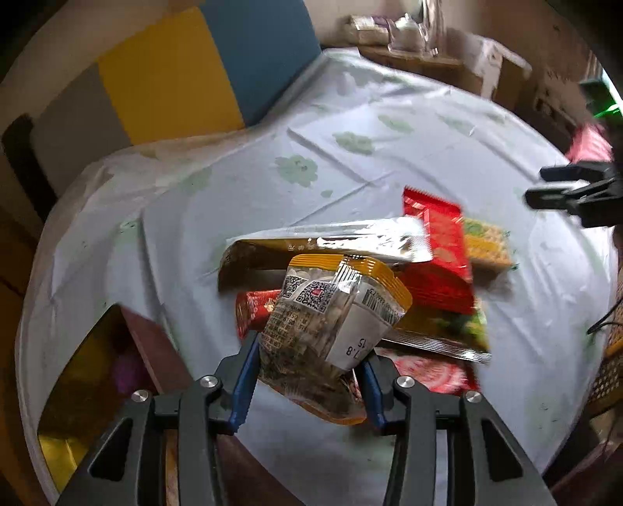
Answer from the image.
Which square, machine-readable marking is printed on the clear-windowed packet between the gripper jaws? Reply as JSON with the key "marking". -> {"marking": "QR code"}
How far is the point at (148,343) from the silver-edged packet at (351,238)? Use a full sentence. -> Taking depth into account, the point at (148,343) and the silver-edged packet at (351,238) are 153 mm apart.
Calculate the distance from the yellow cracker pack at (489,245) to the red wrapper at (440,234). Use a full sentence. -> The yellow cracker pack at (489,245) and the red wrapper at (440,234) are 67 mm apart.
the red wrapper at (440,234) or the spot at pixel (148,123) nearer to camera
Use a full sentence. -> Of the spot at pixel (148,123) and the red wrapper at (440,234), the one nearer the lens is the red wrapper at (440,234).
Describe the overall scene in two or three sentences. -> A pile of colourful snack packets sits on a round table covered with a pale cloth, with dark gripper jaws reaching in from the bottom edge. An open container with a shiny gold interior is at the lower left, and a chair with coloured panels stands behind the table. Another dark gripper is partly visible at the right.
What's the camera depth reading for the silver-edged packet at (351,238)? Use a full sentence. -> The depth of the silver-edged packet at (351,238) is 156 mm.
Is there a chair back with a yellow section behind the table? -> Yes, there is.
